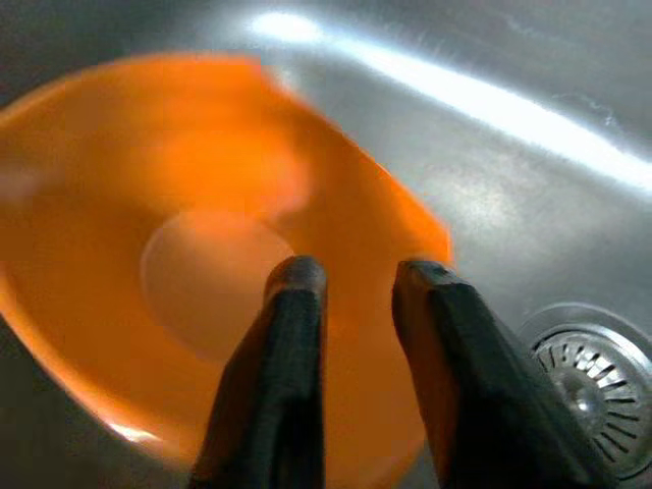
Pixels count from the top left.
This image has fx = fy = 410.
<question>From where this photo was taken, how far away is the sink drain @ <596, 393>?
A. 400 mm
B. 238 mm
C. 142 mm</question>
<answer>B</answer>
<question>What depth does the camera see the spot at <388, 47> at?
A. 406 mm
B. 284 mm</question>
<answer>B</answer>
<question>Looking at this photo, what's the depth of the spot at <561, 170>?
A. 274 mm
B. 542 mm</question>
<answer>A</answer>
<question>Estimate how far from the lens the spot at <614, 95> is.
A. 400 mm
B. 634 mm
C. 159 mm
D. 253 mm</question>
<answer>D</answer>
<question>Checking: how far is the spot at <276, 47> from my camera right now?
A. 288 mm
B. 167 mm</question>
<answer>A</answer>
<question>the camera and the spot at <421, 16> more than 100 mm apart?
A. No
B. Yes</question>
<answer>B</answer>
